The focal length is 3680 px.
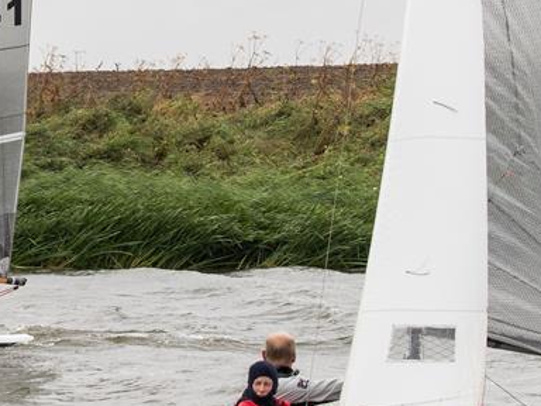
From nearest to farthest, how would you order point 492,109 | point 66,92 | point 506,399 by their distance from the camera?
point 492,109 < point 506,399 < point 66,92

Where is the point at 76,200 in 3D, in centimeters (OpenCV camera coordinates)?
(-222, -2, 4213)

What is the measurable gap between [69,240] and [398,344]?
82.7ft

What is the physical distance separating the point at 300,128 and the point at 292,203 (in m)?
12.5

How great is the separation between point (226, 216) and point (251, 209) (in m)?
0.58

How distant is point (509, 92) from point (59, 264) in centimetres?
2408

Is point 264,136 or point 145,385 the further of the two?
point 264,136

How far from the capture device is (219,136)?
54427 mm

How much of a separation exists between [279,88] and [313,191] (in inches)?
752

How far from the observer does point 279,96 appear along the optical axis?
60560 mm

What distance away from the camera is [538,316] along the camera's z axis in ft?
58.4

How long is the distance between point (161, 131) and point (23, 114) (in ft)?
69.9

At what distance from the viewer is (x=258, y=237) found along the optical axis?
41068 millimetres

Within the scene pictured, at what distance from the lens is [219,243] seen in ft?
135

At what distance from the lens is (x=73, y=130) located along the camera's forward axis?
2159 inches

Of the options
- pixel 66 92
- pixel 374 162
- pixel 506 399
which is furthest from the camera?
pixel 66 92

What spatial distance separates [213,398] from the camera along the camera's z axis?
85.5 ft

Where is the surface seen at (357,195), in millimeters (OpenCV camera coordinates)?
(1016, -91, 43205)

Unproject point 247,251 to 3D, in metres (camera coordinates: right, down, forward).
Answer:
(-0.26, 0.54, 41.07)

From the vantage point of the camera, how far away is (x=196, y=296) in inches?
1446

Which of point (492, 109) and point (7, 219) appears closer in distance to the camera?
point (492, 109)

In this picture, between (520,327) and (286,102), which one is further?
(286,102)

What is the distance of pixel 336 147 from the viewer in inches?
2090
